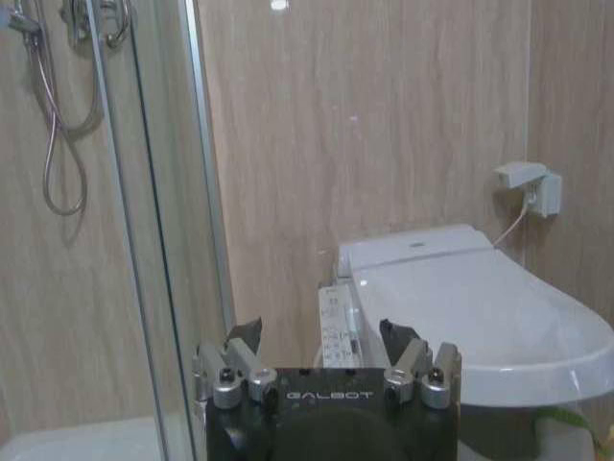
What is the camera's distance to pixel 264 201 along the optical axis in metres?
1.074

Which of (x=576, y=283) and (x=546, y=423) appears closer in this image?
(x=546, y=423)

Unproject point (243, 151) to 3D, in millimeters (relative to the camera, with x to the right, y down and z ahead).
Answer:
(-228, -210, 1045)

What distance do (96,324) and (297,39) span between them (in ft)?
3.473

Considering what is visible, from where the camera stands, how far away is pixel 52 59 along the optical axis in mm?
1001

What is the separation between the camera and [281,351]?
3.896 feet

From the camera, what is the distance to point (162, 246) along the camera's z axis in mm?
700

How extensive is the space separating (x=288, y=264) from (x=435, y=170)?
1.857 ft

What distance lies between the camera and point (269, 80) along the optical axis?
1.015 meters

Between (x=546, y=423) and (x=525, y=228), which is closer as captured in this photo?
(x=546, y=423)

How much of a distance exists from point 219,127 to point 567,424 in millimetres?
1050

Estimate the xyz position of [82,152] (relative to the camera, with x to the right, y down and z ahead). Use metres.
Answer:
(-0.780, -0.211, 1.054)

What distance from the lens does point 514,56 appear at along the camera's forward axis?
1.051m

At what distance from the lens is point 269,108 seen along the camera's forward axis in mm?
1025

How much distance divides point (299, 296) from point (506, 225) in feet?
2.541

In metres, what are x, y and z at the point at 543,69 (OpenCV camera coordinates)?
(0.765, -0.409, 1.021)

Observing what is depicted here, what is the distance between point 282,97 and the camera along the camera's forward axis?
1.021 m

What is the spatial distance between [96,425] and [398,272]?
123.2 cm

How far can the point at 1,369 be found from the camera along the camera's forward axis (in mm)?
1144

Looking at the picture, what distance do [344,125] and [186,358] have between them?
707mm
